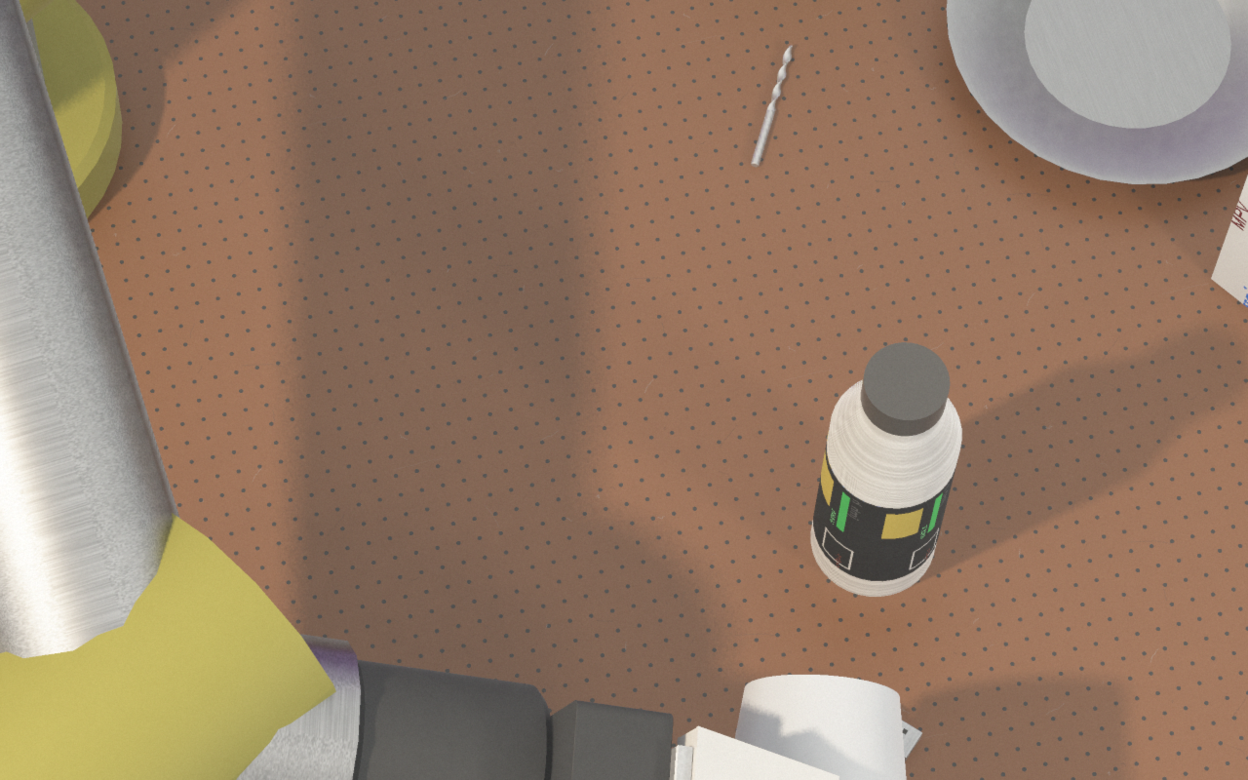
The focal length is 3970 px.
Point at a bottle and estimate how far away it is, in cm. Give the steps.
Location: (886, 473)
Opposite edges: (824, 457), (952, 481)
Size in pixels = sqrt((952 - 824)^2 + (481 - 457)^2) = 130 px
True size: about 4.6 cm
Depth = focal length * true size / size in pixels = 3970 * 4.6 / 130 = 140.5 cm
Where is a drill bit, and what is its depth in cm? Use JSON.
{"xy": [770, 110], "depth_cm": 157.2}
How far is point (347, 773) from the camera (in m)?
1.273
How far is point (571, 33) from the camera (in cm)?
158.9
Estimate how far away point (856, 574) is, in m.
1.472
